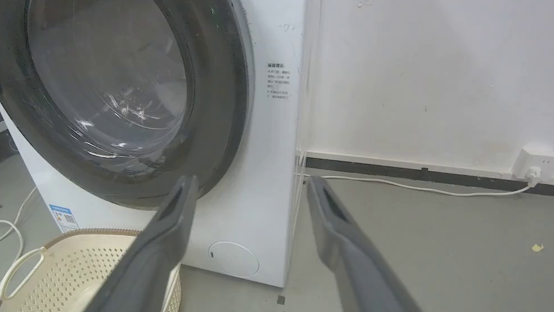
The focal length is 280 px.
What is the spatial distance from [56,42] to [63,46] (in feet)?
0.042

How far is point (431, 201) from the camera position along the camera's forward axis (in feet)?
2.970

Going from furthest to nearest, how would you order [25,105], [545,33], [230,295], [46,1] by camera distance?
[545,33]
[230,295]
[25,105]
[46,1]

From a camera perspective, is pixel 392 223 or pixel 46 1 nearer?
pixel 46 1

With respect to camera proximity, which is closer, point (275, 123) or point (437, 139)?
point (275, 123)

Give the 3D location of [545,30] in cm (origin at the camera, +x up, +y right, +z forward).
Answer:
(31.8, 68.3, 74.6)

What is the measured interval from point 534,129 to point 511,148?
7.8 cm

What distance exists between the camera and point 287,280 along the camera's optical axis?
2.098 ft

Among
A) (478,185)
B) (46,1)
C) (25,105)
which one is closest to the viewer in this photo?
(46,1)

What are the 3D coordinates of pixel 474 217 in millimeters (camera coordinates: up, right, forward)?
(-181, 578, 849)

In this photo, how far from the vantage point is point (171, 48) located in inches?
15.97

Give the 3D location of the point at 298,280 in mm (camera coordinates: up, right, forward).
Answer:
(-294, 50, 642)

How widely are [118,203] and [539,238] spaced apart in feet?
3.478

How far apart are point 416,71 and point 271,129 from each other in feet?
2.036

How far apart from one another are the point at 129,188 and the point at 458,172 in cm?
97.3

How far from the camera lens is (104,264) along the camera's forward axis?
1.869 ft

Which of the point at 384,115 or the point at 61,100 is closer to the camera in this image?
the point at 61,100

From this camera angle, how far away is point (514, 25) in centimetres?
75.1

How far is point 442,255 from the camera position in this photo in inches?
28.50

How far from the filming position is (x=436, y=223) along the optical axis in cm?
82.3

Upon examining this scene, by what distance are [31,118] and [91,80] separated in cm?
12.9

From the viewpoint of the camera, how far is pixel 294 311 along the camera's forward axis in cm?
57.6

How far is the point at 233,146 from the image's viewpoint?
367 mm
